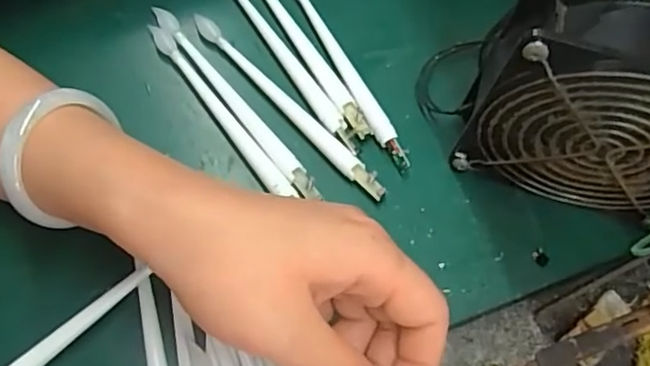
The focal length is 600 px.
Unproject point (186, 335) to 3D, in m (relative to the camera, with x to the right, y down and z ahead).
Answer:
(-0.063, 0.068, 0.272)

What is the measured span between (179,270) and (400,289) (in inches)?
3.12

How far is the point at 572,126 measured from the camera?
0.274 meters

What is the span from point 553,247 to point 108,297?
0.228 meters

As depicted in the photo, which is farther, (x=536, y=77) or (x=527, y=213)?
(x=527, y=213)

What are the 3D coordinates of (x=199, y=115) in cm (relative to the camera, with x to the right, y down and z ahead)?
(-7.3, -4.0, 34.3)

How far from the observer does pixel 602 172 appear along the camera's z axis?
30.0cm

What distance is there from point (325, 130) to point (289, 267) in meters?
0.140

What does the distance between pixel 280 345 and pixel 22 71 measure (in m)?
0.175

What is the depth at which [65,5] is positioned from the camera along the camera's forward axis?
0.357 meters

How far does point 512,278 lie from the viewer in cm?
32.0

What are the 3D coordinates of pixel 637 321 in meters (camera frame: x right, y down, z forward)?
(0.099, 0.044, 0.199)

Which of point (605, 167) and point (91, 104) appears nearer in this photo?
point (91, 104)

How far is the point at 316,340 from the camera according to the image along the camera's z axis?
208 millimetres

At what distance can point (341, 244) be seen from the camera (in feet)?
0.701

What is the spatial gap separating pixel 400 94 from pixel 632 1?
0.461 ft

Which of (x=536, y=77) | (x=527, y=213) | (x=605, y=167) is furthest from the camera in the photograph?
(x=527, y=213)

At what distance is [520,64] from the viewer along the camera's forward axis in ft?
0.815

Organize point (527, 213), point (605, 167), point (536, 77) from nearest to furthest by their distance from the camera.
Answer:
point (536, 77)
point (605, 167)
point (527, 213)

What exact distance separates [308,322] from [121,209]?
7.8cm

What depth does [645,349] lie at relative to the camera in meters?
0.293

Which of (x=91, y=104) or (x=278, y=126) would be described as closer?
(x=91, y=104)

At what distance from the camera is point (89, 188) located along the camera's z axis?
8.67 inches
